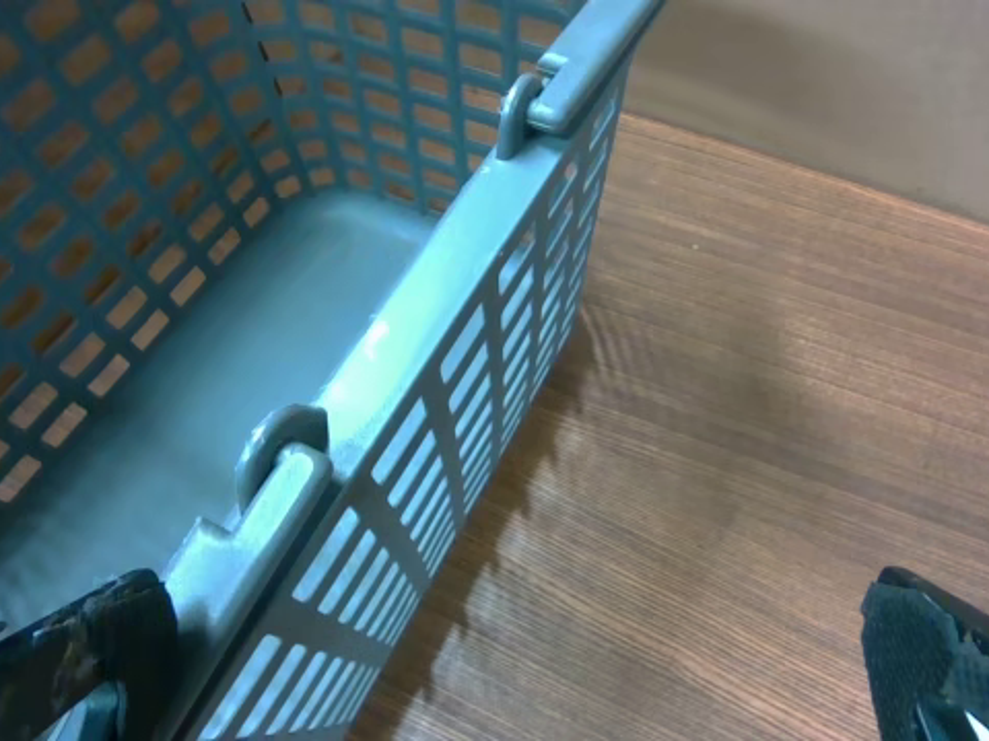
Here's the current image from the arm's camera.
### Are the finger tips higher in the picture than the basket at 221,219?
Nope.

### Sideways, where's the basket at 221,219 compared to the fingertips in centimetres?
Should be 20.1 cm left.

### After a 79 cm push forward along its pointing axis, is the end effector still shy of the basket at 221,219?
nope

